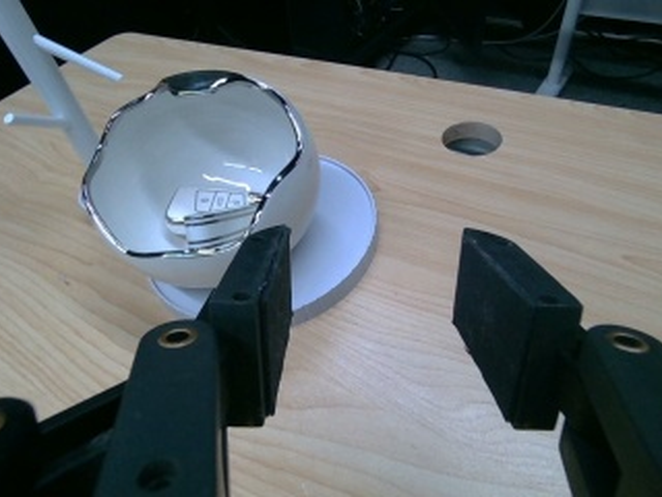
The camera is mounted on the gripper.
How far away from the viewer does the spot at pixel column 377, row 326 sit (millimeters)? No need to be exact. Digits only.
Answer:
271
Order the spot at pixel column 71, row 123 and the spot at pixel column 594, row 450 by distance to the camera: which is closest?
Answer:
spot at pixel column 594, row 450
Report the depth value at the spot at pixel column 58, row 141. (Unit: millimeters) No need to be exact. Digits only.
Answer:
468
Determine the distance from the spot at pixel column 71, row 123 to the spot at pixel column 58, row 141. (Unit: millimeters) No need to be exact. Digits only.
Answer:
175
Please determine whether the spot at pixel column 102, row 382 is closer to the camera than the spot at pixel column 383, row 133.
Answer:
Yes
